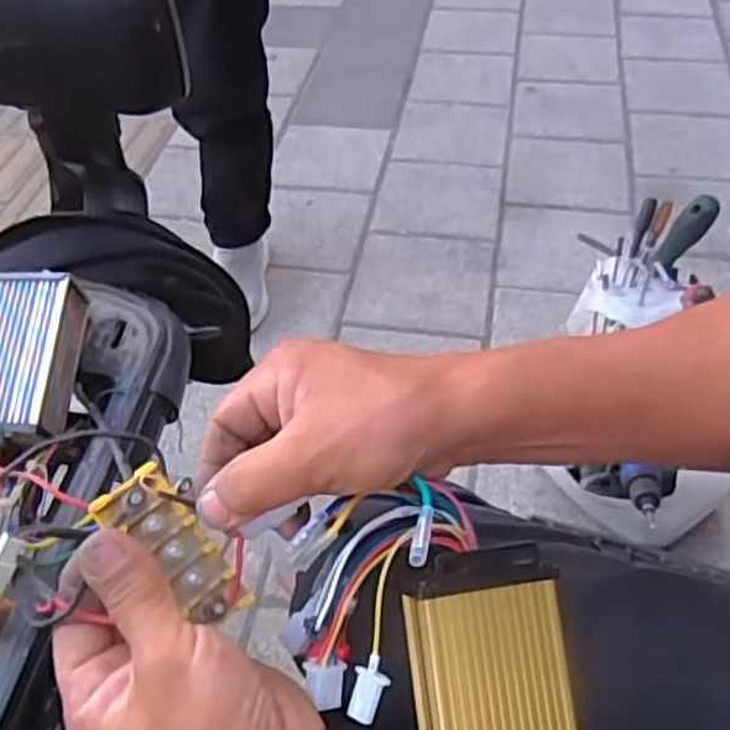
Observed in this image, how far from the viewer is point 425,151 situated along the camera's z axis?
5.110 ft

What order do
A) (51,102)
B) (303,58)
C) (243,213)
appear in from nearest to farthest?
1. (51,102)
2. (243,213)
3. (303,58)

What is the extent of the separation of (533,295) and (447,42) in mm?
915

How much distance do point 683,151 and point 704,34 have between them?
24.94 inches

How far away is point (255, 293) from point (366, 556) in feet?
2.953

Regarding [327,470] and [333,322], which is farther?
[333,322]

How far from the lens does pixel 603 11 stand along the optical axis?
206.9 cm

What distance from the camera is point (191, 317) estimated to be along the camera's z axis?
21.14 inches

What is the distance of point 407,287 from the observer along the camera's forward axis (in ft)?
4.150

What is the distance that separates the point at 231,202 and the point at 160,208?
41.1 cm

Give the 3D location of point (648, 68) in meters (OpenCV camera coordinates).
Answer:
(0.680, -0.711, 1.851)

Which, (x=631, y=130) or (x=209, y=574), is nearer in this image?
(x=209, y=574)

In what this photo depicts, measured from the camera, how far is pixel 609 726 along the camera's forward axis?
391 mm

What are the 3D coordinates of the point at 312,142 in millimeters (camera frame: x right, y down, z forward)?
(-107, -452, 1562)

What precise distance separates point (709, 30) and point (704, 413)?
202.9 centimetres

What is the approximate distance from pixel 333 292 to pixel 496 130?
61.5cm

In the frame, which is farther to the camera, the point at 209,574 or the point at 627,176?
the point at 627,176

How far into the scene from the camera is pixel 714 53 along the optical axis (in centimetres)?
192.0

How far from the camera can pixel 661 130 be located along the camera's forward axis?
1.636 m

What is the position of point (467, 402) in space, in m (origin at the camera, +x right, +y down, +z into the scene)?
(0.045, 0.016, 0.340)

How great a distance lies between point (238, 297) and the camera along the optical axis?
558mm

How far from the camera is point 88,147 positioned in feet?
1.577

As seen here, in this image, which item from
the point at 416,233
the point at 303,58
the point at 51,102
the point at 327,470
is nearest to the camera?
the point at 327,470
